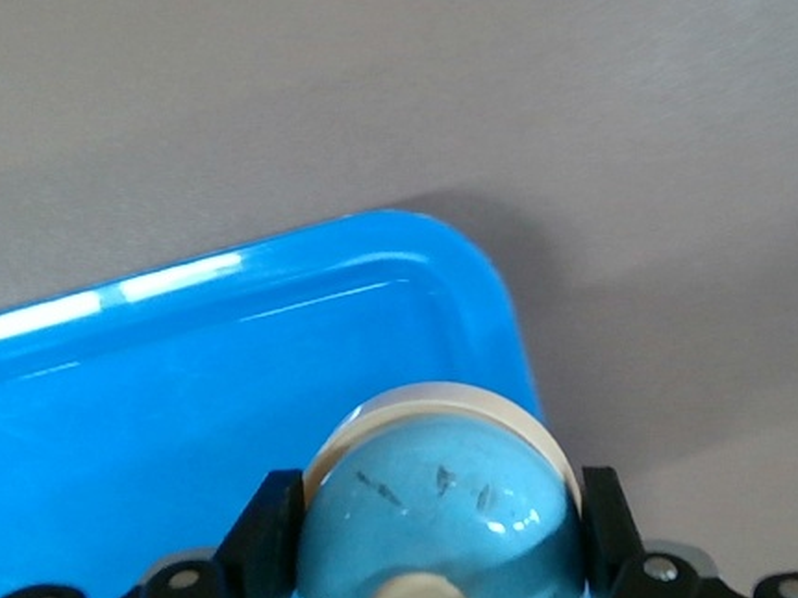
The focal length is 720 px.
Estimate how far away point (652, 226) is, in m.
0.232
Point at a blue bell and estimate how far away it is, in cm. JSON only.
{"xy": [439, 543], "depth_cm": 12.9}
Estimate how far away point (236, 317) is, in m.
0.240
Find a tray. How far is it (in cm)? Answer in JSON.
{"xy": [169, 402], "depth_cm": 24.5}
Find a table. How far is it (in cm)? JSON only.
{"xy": [632, 13], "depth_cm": 22.6}
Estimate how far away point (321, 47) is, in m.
0.233
